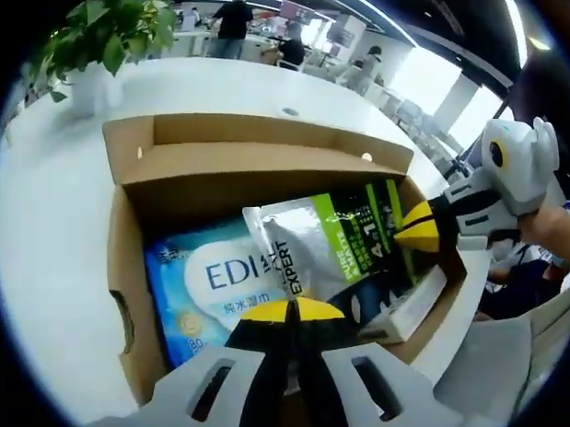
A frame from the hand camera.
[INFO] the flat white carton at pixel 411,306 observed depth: 0.13m
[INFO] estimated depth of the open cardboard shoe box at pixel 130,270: 0.08m
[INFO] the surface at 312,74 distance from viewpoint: 2.48m
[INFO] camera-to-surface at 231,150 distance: 0.19m
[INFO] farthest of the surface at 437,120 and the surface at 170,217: the surface at 437,120
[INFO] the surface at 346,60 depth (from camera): 2.76m
